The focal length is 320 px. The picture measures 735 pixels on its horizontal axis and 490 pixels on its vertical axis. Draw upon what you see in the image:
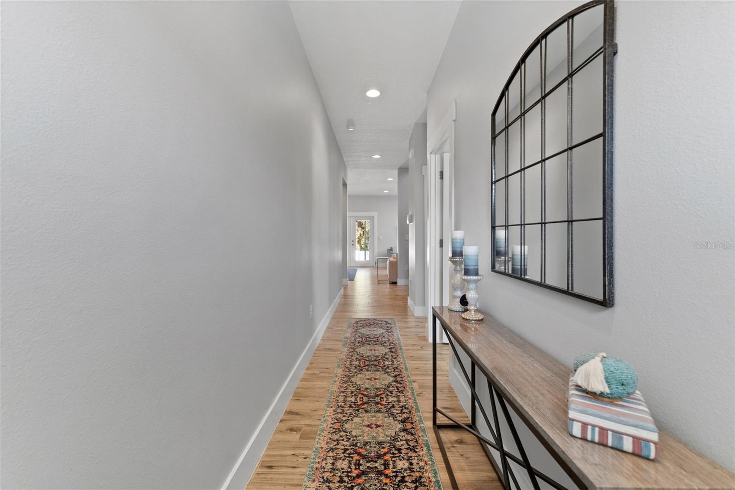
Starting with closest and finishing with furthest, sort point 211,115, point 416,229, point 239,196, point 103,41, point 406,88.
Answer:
point 103,41 < point 211,115 < point 239,196 < point 406,88 < point 416,229

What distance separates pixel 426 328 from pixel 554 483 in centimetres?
281

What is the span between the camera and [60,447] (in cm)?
58

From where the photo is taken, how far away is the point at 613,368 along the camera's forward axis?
0.66 m

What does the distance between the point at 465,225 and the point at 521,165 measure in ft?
2.63

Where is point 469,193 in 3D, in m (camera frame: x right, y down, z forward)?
(0.65, -0.33, 2.01)

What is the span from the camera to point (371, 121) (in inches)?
166

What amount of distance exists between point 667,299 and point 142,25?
4.53ft

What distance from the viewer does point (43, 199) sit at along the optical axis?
55 cm

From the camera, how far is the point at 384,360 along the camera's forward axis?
2785 mm

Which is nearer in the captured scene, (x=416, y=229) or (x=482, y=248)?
(x=482, y=248)

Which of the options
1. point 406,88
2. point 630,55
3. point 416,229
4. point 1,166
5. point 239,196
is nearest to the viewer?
point 1,166

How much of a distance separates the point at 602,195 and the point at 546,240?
1.01 ft

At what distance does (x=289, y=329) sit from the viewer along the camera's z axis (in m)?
2.14

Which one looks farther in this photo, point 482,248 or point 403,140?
point 403,140

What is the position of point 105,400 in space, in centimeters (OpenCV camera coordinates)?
(-56, 33, 68)

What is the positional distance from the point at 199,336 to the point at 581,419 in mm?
1070

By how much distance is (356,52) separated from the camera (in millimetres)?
2602

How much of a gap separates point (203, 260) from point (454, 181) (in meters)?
1.80

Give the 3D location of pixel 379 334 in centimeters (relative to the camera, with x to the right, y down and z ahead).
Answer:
(14, 100, 353)

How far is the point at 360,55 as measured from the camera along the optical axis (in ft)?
8.70

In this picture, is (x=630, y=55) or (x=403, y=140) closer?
(x=630, y=55)

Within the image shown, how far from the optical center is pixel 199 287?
1034 mm
